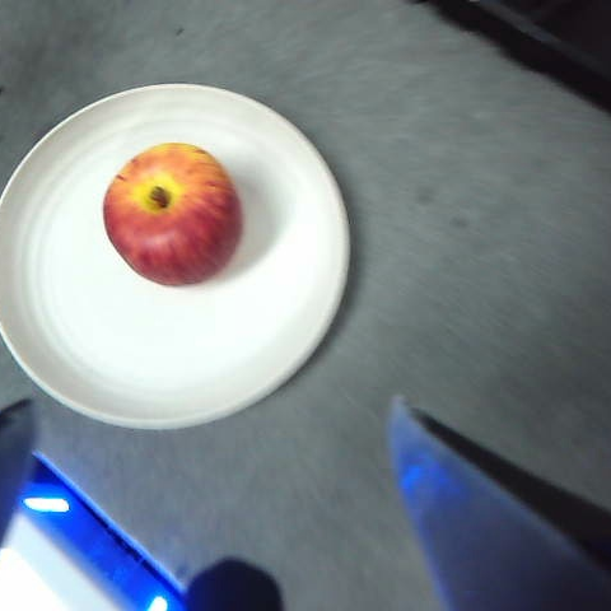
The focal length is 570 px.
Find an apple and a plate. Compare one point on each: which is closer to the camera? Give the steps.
Apple: at (173, 219), depth ≈ 27.2 cm
Plate: at (131, 350), depth ≈ 33.3 cm
Compare the depths: 27.2 < 33.3
Closer to the camera: apple
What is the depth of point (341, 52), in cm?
36.2
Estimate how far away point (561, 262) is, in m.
0.322
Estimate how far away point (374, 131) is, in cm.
35.0
